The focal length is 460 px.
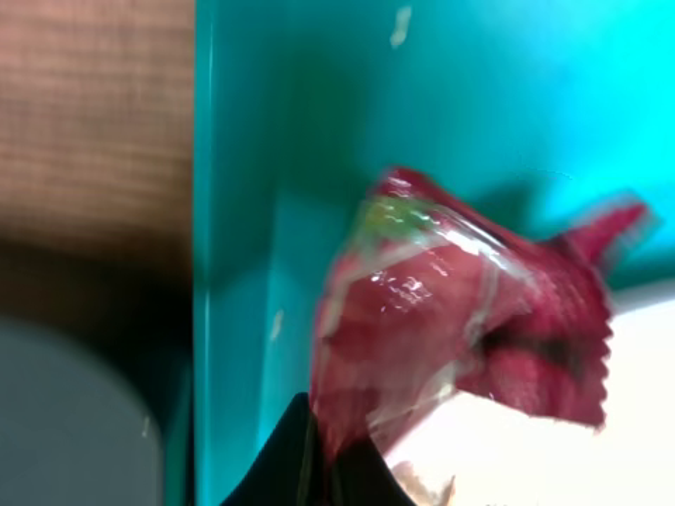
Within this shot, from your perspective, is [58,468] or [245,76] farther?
[58,468]

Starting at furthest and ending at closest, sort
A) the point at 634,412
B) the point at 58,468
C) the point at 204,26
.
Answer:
the point at 58,468 → the point at 634,412 → the point at 204,26

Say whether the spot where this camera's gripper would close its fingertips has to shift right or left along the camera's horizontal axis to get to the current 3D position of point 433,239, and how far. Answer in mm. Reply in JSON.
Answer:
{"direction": "right", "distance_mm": 25}

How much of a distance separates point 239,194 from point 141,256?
1.54 inches

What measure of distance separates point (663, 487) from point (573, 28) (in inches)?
4.44

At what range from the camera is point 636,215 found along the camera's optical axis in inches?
3.92

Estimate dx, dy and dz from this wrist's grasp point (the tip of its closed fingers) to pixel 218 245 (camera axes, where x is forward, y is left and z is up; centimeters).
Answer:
(0.9, 2.3, 3.6)

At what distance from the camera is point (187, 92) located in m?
0.104

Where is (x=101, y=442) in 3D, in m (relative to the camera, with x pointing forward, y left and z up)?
(0.139, 0.073, -0.059)

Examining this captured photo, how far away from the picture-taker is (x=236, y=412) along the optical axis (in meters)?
0.127

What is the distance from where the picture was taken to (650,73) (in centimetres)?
8.9

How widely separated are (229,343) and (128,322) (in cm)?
3.3

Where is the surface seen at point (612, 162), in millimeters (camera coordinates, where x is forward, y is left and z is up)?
(96, -57, 19)

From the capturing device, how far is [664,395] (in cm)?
11.0

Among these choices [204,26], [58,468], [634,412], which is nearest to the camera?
[204,26]

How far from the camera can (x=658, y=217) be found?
0.099 m

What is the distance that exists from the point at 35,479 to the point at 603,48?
206 mm

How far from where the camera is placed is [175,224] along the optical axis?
0.117m

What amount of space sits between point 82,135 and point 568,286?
12.1 centimetres

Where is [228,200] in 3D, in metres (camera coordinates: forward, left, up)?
(0.102, 0.025, 0.012)

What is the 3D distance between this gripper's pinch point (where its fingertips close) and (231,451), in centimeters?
5.0

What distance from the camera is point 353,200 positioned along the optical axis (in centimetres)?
10.7

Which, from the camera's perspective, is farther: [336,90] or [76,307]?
[76,307]

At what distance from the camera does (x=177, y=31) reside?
9.9 centimetres

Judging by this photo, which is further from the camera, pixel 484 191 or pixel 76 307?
pixel 76 307

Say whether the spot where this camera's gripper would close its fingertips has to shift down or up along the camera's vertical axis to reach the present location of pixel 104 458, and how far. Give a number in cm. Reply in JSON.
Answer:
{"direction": "down", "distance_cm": 3.2}

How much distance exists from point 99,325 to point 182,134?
0.060 m
